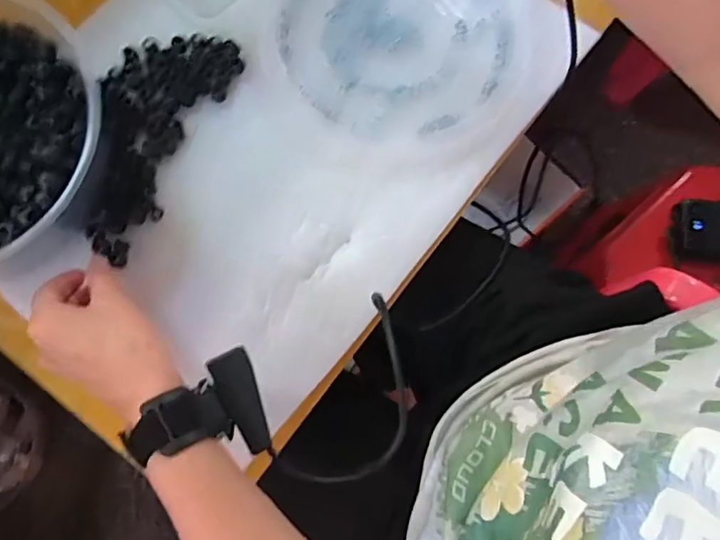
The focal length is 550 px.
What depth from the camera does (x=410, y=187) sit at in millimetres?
505

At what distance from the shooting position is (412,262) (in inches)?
19.46

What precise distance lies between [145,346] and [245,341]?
0.359 feet

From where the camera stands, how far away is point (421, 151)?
1.676 ft

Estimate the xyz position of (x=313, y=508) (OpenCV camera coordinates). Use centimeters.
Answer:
(-4.1, 20.7, 46.7)

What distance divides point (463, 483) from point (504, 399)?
76mm

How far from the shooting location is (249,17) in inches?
21.15

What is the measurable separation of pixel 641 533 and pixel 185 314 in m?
0.353

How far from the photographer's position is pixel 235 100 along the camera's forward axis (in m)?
0.511

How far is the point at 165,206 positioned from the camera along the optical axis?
0.480m

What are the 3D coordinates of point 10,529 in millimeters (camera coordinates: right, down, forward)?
(-761, 565, 1104)

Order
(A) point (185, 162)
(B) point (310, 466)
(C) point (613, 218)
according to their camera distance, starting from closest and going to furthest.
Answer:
(B) point (310, 466)
(A) point (185, 162)
(C) point (613, 218)

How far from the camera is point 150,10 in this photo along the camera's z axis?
525mm

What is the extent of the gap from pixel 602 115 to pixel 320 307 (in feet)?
2.815

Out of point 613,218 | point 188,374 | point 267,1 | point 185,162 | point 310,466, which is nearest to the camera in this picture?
point 310,466

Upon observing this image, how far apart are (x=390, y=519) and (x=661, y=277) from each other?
0.333m

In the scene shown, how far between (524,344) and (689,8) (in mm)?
280

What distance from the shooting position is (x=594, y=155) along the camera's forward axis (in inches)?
43.43

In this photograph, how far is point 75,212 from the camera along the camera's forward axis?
0.454 m

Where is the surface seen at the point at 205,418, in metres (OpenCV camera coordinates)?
(-0.103, 0.099, 0.354)

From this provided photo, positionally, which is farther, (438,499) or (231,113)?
(231,113)

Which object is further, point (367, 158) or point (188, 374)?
point (367, 158)

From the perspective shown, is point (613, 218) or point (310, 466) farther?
point (613, 218)
